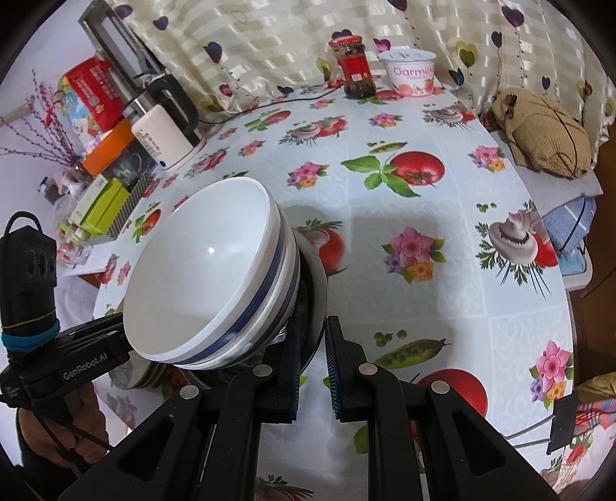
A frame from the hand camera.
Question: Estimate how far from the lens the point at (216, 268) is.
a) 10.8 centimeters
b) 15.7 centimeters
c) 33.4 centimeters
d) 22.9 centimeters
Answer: b) 15.7 centimeters

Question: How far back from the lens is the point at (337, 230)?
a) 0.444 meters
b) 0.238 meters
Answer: b) 0.238 meters

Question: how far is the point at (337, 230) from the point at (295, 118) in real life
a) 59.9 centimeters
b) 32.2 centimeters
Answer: b) 32.2 centimeters

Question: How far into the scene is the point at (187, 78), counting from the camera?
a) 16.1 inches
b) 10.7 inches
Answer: a) 16.1 inches

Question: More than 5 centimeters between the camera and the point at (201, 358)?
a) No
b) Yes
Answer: b) Yes

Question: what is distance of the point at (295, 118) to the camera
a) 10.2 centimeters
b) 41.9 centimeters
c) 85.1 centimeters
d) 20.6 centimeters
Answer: b) 41.9 centimeters

